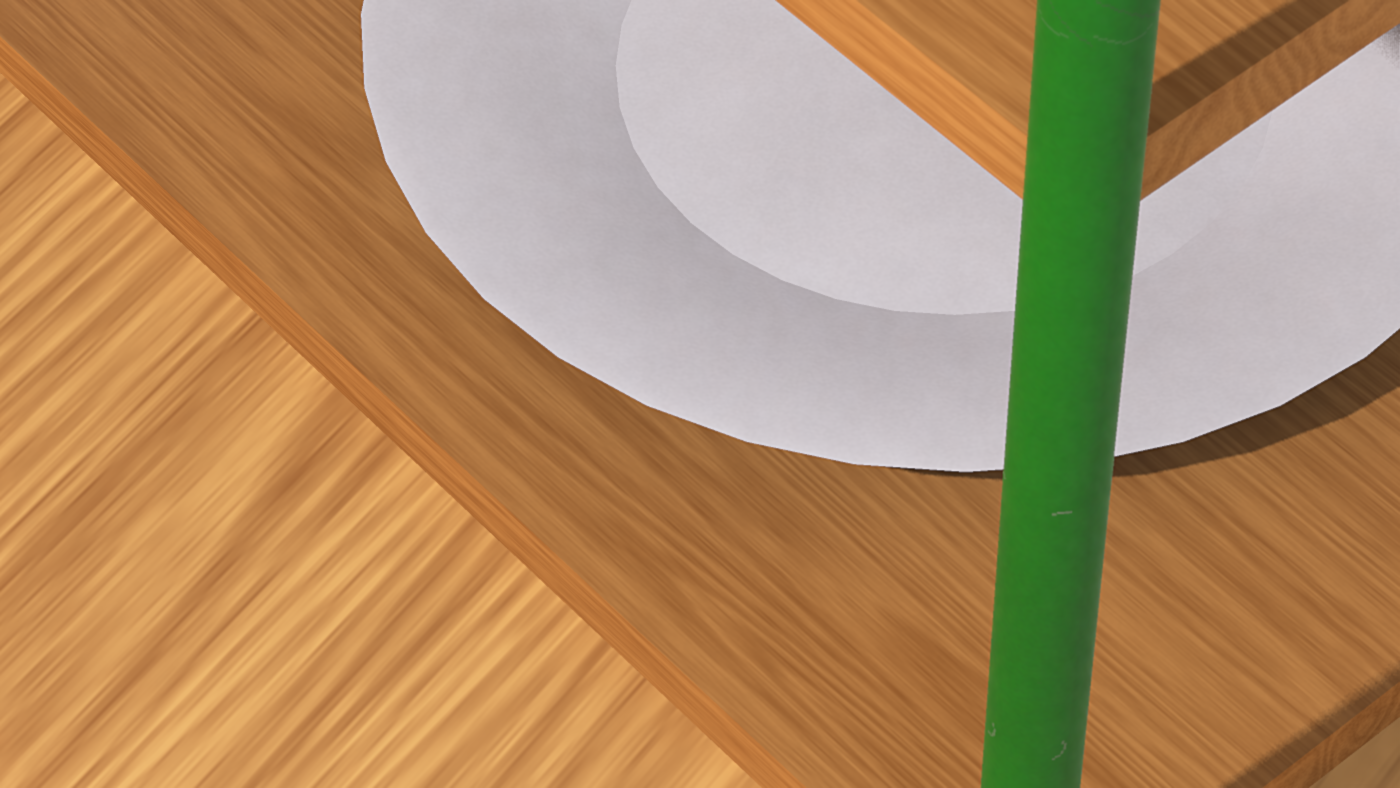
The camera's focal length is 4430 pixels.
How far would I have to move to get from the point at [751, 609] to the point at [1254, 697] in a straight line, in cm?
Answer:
approximately 7.5 cm
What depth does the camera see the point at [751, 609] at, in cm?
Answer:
approximately 65.7 cm
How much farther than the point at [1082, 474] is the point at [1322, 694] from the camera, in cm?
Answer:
approximately 12.7 cm
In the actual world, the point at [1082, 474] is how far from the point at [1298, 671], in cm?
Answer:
approximately 14.0 cm
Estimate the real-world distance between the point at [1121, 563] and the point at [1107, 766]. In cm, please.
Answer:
approximately 3.7 cm
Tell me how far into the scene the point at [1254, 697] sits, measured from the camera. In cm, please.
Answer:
approximately 64.6 cm
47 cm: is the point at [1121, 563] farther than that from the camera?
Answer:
yes
